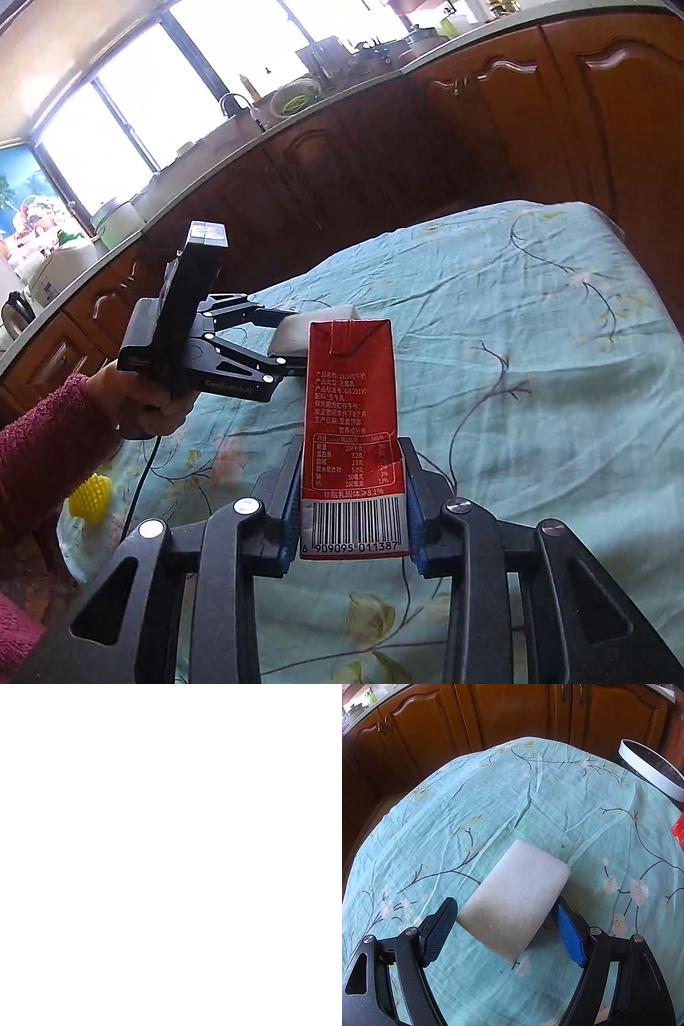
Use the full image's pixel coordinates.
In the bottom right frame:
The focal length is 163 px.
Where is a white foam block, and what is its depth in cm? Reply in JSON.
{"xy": [518, 902], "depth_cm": 10.0}
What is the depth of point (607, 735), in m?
0.433
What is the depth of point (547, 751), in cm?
23.2
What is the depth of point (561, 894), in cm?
12.7
